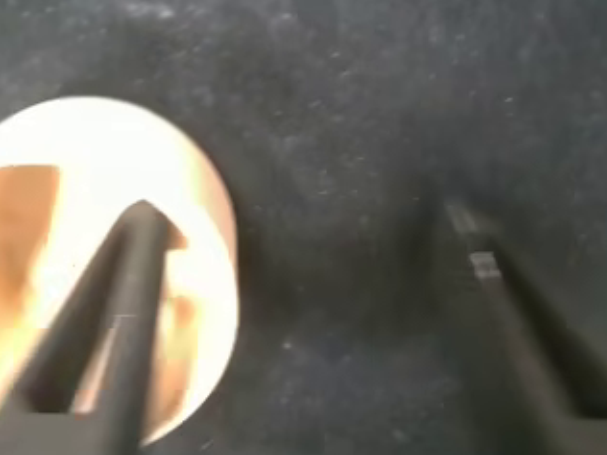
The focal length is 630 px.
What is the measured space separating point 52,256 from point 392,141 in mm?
72

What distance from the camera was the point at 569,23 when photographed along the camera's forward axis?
4.67 inches

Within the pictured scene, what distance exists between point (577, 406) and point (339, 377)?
58 mm

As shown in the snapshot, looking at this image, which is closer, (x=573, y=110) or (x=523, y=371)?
(x=523, y=371)

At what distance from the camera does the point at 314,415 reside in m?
0.15

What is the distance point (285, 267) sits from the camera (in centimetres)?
13.1

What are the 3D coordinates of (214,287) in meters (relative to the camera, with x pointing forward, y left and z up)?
(0.104, 0.015, -0.010)

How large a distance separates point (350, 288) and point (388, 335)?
15mm

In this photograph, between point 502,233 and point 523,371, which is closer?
point 523,371

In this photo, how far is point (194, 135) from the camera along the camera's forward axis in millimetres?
119

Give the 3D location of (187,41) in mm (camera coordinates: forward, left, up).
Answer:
(113, 21, 34)

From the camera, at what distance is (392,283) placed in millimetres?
134

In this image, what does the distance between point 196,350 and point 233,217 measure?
0.03m

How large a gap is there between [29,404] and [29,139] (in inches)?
1.65

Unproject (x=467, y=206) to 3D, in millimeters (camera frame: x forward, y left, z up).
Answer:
(129, -33, 4)

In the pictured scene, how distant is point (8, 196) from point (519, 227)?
102mm

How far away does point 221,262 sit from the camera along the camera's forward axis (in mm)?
103

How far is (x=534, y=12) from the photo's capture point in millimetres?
117

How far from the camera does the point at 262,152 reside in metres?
0.12

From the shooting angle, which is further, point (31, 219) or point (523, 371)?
point (31, 219)

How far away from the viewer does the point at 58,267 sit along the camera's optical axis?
12.4 cm
